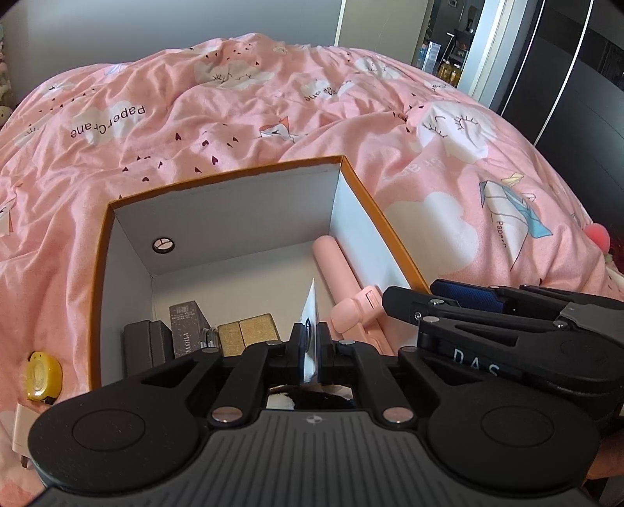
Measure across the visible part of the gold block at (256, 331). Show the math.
Actual size ≈ 2.7 cm
Edges: (242, 335), (276, 327)
Apparent size = √((276 − 242)² + (335 − 327)²) = 35 px
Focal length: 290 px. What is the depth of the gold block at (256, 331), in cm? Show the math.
Depth = focal length × actual size ÷ apparent size = 290 × 2.7 ÷ 35 = 22.4 cm
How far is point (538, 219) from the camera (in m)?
0.255
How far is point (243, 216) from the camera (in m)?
0.270
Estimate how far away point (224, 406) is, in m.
0.063
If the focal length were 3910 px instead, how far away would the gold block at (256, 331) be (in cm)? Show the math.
Depth = focal length × actual size ÷ apparent size = 3910 × 2.7 ÷ 35 = 301.6 cm
